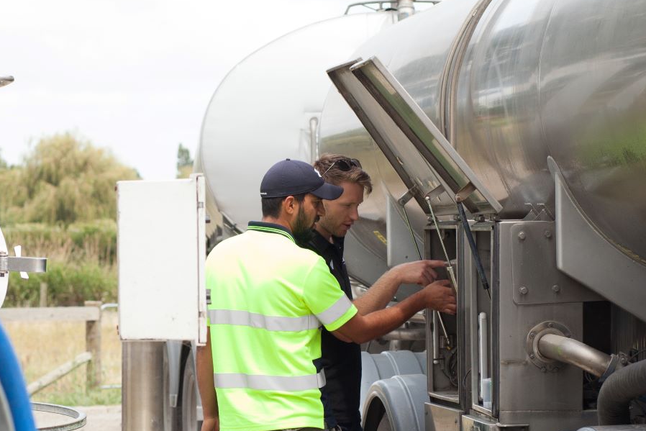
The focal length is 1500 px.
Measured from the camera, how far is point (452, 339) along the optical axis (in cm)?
591

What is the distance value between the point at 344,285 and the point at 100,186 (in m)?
40.2

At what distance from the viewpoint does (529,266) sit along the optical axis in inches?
200

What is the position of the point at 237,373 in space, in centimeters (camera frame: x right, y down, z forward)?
(-31, 58, 549)

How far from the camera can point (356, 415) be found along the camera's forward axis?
6305 mm

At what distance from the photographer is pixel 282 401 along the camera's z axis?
17.8 feet

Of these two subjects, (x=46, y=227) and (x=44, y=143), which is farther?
(x=44, y=143)

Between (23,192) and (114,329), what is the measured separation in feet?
89.4

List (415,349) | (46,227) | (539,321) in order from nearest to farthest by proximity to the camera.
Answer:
(539,321)
(415,349)
(46,227)

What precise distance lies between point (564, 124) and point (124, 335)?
5.00 ft

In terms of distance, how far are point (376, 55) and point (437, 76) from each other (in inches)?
52.9

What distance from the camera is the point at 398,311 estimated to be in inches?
222

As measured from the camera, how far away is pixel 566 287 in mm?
5084

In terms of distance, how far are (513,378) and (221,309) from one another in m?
1.14

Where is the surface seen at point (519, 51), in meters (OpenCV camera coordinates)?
(0.66, -0.55, 5.13)

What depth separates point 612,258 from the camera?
4936 millimetres

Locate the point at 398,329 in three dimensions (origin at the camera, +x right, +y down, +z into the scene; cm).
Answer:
(36, 54, 714)

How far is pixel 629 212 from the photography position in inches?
183

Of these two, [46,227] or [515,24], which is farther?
[46,227]

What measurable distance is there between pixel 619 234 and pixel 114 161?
43551 millimetres

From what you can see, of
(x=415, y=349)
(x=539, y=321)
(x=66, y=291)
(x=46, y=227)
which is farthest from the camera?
(x=46, y=227)

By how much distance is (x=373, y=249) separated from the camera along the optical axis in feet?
25.6
